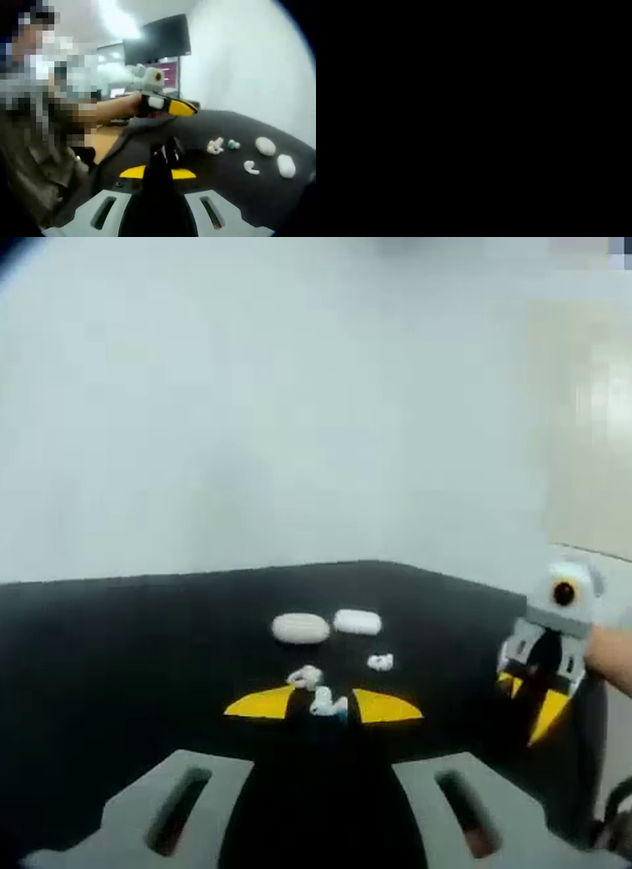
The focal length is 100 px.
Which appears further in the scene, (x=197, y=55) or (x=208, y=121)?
(x=197, y=55)

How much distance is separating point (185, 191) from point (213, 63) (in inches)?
44.56

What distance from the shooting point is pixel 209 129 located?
292 millimetres

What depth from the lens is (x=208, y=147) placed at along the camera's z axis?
0.561 feet

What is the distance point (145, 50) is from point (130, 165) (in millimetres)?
881

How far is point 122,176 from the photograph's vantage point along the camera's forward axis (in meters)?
0.081

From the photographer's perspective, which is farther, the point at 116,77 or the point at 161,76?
the point at 116,77

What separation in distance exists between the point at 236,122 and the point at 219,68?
2.209 ft

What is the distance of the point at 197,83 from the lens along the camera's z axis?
51.42 inches

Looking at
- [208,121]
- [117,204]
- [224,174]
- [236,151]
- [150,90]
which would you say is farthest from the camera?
[208,121]

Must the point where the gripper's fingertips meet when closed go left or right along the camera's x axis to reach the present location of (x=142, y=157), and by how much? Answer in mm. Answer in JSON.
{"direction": "left", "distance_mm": 36}

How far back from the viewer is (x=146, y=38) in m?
0.685

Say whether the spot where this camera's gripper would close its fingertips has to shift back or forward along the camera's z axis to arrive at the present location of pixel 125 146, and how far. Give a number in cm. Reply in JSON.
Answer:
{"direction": "forward", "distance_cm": 7.0}

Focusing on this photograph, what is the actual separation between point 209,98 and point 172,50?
691 mm

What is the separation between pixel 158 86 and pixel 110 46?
3.066 meters

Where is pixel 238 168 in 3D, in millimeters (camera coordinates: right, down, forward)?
(124, 77, 113)

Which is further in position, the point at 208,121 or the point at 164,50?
the point at 164,50

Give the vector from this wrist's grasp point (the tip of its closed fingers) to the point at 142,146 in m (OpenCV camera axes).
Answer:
(-0.043, -0.001, 0.075)

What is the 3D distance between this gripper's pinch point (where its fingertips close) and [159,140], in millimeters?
101

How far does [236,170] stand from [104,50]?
10.879 feet

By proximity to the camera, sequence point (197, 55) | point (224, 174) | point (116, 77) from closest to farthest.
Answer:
point (224, 174) → point (197, 55) → point (116, 77)

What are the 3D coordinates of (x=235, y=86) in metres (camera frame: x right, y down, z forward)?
(0.584, -0.243, 0.602)

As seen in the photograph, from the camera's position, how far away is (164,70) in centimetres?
74.8

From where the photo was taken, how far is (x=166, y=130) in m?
0.294

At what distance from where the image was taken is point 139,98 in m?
0.257

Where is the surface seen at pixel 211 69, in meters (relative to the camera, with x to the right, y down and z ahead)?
(0.561, -0.516, 0.897)

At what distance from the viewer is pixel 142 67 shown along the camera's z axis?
253 millimetres
